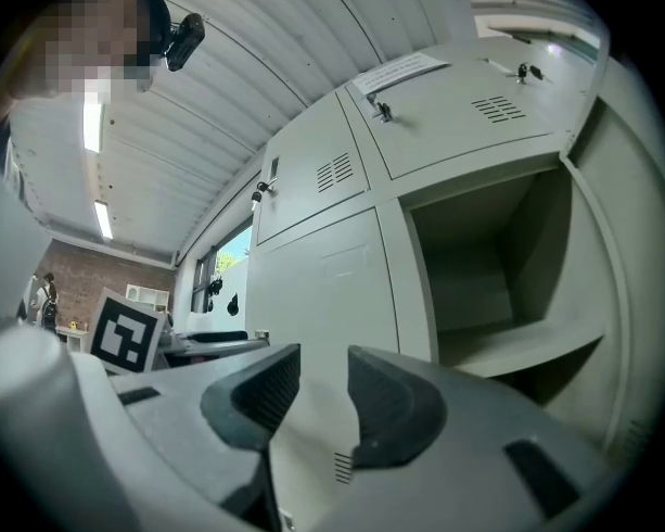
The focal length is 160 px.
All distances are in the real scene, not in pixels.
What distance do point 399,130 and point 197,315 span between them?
1661 millimetres

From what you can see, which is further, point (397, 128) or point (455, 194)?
point (397, 128)

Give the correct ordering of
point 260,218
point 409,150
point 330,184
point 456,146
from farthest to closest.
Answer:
point 260,218, point 330,184, point 409,150, point 456,146

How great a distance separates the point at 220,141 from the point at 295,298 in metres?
1.900

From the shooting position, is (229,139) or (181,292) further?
(181,292)

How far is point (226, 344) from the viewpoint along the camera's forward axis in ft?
0.503

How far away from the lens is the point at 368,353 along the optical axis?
0.291 ft

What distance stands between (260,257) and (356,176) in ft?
0.766

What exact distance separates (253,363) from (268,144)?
0.655 meters

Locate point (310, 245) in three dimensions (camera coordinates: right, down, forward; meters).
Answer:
(-0.033, -0.031, 0.247)

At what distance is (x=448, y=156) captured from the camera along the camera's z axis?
16.0 cm

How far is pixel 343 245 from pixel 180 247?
13.852 ft

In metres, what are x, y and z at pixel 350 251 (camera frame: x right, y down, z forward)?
(0.023, -0.018, 0.206)

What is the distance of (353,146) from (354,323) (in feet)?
0.928

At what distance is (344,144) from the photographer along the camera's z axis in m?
0.262

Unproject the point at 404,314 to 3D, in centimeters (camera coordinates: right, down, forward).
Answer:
(7.2, 4.8, 15.6)

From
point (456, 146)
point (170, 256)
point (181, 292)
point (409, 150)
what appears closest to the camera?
point (456, 146)

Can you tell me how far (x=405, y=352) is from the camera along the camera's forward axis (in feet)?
0.476

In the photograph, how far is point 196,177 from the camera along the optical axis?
1.474 m

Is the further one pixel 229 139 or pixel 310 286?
pixel 229 139

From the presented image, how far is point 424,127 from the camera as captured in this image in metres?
0.183

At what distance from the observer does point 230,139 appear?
120.3 centimetres

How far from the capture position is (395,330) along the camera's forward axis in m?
0.156
